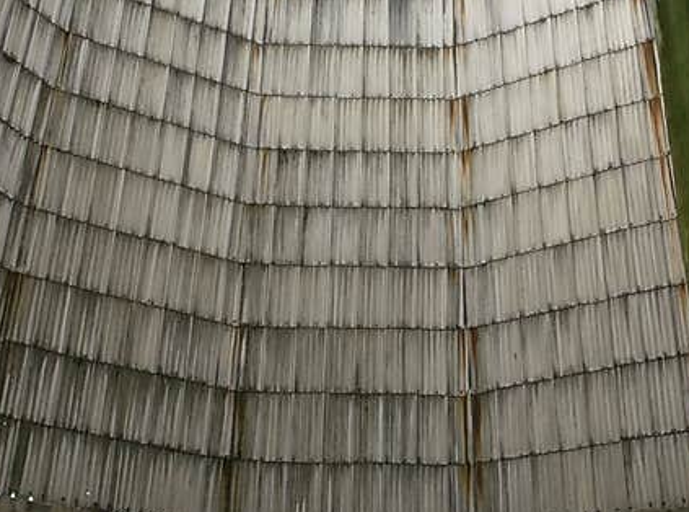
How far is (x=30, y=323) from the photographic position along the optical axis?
78.9 feet

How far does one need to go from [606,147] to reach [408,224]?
181 inches

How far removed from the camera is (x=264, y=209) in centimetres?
2669

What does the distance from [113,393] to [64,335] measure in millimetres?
1554

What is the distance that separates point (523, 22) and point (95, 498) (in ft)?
45.9

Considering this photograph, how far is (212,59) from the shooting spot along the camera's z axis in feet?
88.5

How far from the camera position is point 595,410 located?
80.8 feet

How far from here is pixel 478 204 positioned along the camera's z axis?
1054 inches

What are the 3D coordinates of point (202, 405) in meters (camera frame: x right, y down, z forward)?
(-2.98, 3.12, 25.23)

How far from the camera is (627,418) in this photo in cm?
2431

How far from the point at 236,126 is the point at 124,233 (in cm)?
367

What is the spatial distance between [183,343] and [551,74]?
10080 millimetres

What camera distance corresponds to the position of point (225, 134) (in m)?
26.8

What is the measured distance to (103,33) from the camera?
2586cm

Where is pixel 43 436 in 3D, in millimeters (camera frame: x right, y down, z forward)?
(-5973, 3559, 23781)

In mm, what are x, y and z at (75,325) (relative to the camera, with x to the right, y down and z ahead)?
(-5498, 1411, 24471)

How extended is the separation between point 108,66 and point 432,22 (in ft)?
25.0

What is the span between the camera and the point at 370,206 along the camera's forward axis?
26773mm
